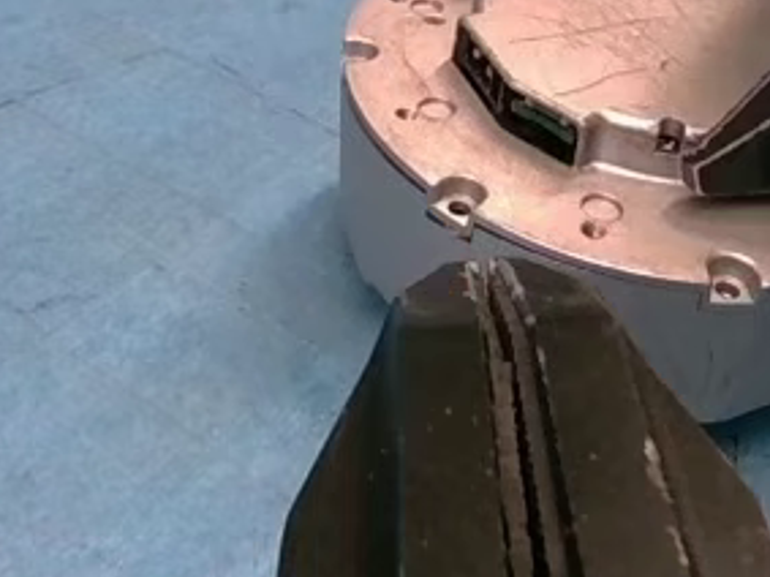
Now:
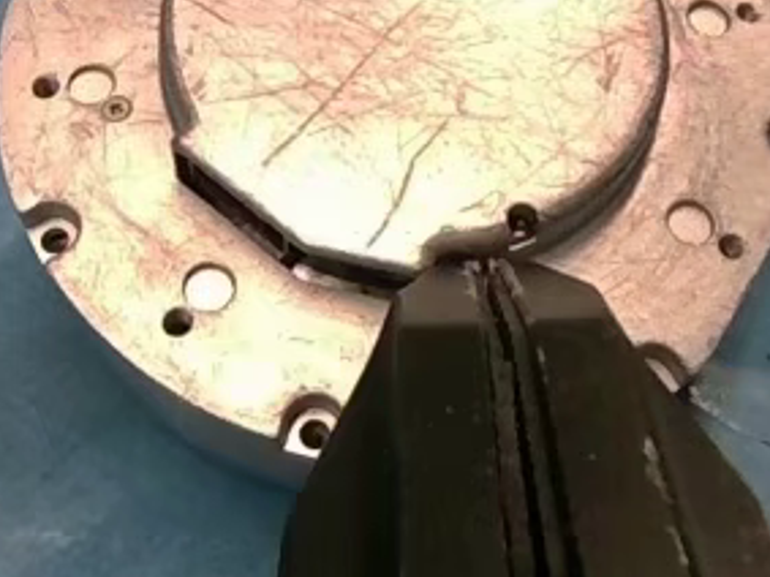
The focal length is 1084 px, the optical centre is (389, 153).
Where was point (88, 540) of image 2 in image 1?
[327, 421]
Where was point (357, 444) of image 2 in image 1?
on the gripper
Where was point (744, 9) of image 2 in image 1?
moved
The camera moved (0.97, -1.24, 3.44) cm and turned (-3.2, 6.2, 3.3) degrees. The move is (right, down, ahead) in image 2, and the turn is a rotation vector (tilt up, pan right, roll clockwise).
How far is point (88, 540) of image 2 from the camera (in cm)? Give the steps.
In image 1: (327, 421)
Lens distortion: small
Without the rotation = (327, 421) rotated by (3.2, -6.2, -3.3) degrees = (224, 367)
Parallax in y = 367 − 540 = -173 px
Pixels from centre = 367 − 153 = 214 px
Depth = (focal length × move down − pixels from centre × move ahead) ÷ parallax = (1084 × (-1.24) − 214 × 3.44) ÷ (-173) = (-1344.16 − 736.16) ÷ (-173) = -2080.32 ÷ (-173) = 12.0 cm
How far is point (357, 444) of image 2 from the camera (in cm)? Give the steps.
In image 1: it moves with the camera, so can't triangulate
Depth ≈ 7.4 cm
